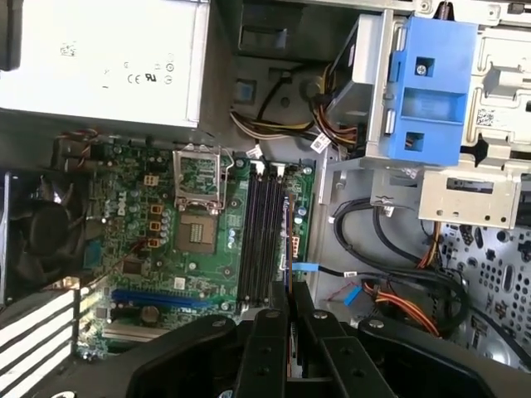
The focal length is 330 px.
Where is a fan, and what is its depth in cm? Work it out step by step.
Location: (46, 217)
Edge pixels: (44, 285), (47, 177)
Size in the image = sqrt((47 - 44)^2 + (285 - 177)^2) = 108 px
True size ≈ 8.6 cm
Distance = focal length * true size / size in the image = 330 * 8.6 / 108 = 26.3 cm
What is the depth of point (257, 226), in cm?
34.6
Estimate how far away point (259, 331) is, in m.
0.105
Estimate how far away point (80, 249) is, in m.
0.302
